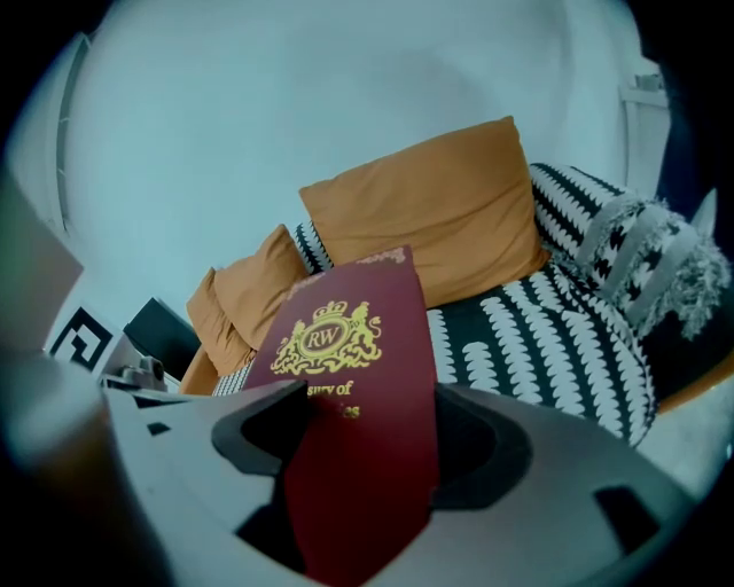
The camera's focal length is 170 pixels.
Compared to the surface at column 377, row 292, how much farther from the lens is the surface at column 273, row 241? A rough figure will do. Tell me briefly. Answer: Roughly 25 cm.
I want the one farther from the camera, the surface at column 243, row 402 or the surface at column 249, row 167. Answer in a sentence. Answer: I'd go with the surface at column 249, row 167.
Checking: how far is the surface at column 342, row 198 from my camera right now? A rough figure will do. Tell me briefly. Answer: Looks like 33 cm.
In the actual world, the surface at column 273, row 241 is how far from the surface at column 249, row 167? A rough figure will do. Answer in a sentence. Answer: I get 33 cm.
